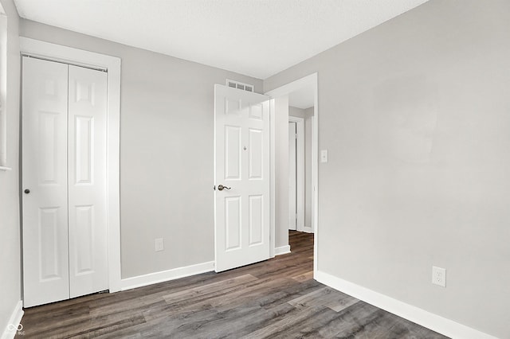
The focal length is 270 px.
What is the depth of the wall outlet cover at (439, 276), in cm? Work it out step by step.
Endpoints: (438, 266), (438, 285)
Real size: about 13.4 cm
Size in the image = 285 - 266 = 19 px
Depth = focal length * real size / size in the image = 270 * 13.4 / 19 = 190.4 cm
